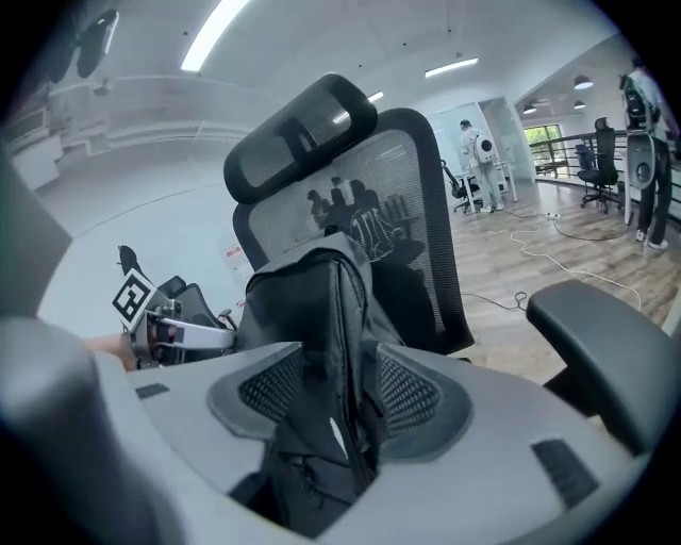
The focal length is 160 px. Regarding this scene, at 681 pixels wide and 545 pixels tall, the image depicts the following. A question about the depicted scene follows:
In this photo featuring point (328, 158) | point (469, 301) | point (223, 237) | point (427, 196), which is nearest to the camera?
point (427, 196)

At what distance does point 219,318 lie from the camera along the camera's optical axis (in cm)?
132.8

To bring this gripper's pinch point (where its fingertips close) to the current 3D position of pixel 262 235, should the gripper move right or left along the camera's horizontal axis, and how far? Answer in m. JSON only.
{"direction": "left", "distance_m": 0.202}

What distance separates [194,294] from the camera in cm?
128.0

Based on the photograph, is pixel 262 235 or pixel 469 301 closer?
pixel 262 235

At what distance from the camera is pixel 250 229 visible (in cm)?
40.1

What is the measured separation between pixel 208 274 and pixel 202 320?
74.5 cm

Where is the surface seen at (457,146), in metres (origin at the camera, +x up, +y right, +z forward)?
(2.998, 2.829, 2.848)

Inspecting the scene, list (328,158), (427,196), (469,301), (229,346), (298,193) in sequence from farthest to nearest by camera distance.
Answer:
1. (469,301)
2. (298,193)
3. (328,158)
4. (427,196)
5. (229,346)

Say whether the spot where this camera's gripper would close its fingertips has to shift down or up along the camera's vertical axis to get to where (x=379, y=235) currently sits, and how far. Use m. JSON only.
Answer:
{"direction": "up", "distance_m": 0.119}

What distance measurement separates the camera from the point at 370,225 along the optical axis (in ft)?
1.024

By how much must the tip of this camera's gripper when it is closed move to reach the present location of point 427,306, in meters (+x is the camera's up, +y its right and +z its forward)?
(-0.023, 0.183, 0.196)

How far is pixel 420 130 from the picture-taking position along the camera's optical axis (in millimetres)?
227

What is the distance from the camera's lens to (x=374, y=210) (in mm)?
303

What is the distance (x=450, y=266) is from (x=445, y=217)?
9.0 centimetres

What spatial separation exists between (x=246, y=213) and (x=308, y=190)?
0.628 feet

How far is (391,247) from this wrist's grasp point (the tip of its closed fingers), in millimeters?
245

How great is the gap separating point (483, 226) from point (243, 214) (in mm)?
2909

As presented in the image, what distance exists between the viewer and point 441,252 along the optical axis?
0.879ft

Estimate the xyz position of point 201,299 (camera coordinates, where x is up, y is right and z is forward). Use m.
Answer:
(-0.311, -1.419, 1.325)

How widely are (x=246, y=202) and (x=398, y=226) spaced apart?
366 millimetres

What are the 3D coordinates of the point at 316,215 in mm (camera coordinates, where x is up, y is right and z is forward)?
(120, -55, 349)

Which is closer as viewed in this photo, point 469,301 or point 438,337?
point 438,337

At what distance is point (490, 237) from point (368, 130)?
228.9 cm

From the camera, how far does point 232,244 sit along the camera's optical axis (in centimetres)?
200.2

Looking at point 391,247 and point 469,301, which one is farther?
point 469,301

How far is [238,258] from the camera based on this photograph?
6.515 ft
